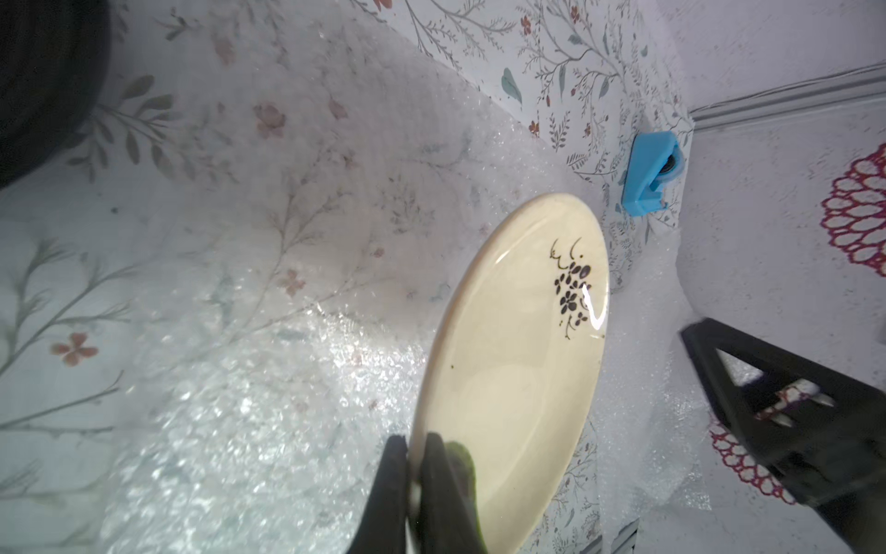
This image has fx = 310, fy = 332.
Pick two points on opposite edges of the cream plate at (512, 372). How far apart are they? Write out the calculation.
True size ≈ 12.0 cm
Opposite edges: (476, 485), (570, 195)
Size in pixels = √((570 − 476)² + (485 − 195)²) = 305 px
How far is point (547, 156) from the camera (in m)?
0.285
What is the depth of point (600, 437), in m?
0.443
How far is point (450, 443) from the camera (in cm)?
10.8
